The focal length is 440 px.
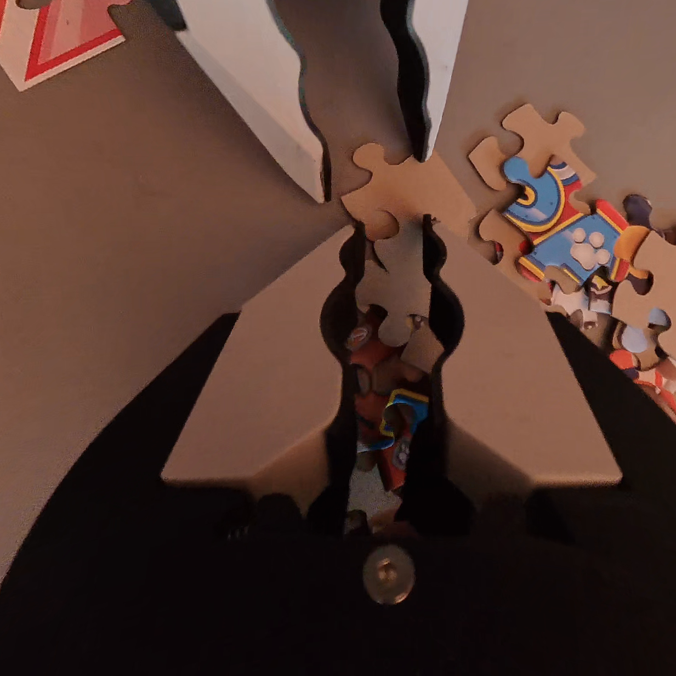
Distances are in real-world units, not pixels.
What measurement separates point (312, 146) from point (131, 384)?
0.094m

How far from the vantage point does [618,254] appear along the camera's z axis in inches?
5.80

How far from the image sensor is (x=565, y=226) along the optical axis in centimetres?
14.6

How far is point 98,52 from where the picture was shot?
0.480ft

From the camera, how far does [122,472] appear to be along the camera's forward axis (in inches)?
2.83

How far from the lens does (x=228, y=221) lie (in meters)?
0.150

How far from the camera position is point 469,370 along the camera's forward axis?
8.0 cm

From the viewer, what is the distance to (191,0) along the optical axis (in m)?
0.086

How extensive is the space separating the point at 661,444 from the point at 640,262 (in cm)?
11.0

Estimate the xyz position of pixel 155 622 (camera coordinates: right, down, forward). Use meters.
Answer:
(-0.018, 0.028, 0.054)

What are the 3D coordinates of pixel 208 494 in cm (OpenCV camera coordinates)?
(-1.7, 2.0, 6.8)

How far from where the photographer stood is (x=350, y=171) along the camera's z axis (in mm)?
149

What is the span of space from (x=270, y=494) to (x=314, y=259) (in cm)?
6.1

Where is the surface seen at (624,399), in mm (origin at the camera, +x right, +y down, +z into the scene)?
(49, 10, 72)

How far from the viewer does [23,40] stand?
14.6 cm
